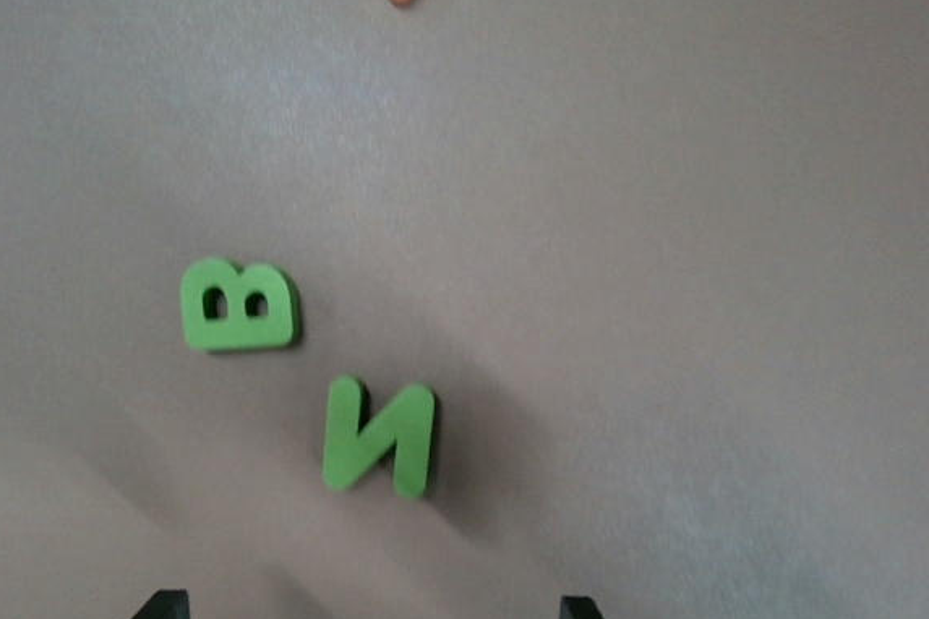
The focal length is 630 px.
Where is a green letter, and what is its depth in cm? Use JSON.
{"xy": [354, 446], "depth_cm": 17.6}
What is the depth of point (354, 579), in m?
0.191
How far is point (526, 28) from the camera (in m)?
0.165
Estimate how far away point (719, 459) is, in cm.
17.9
